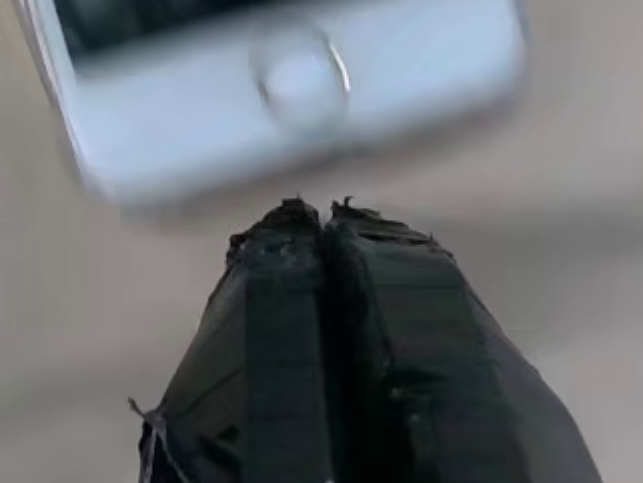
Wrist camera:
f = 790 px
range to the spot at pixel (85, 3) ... 0.093 meters.
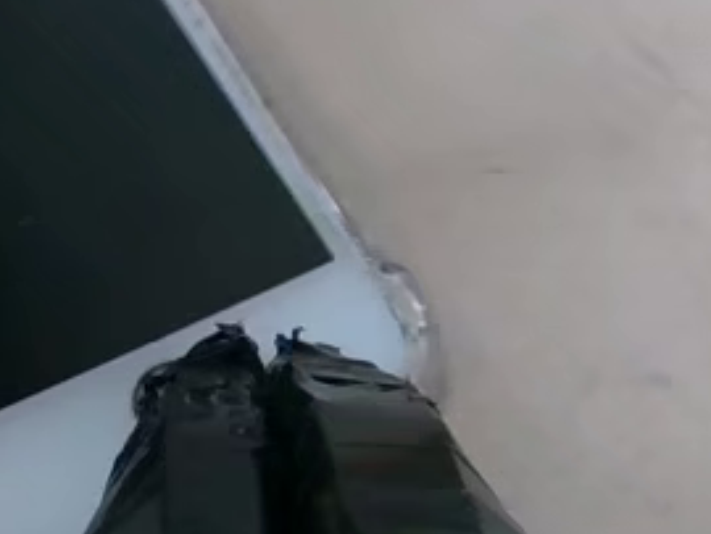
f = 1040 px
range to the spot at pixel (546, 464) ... 0.123 meters.
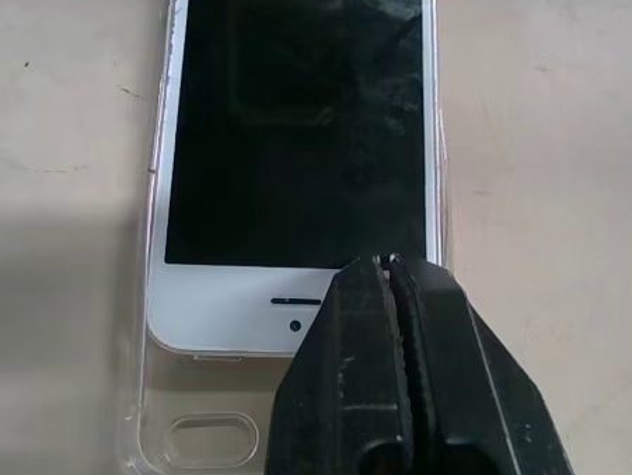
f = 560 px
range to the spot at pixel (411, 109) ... 0.117 meters.
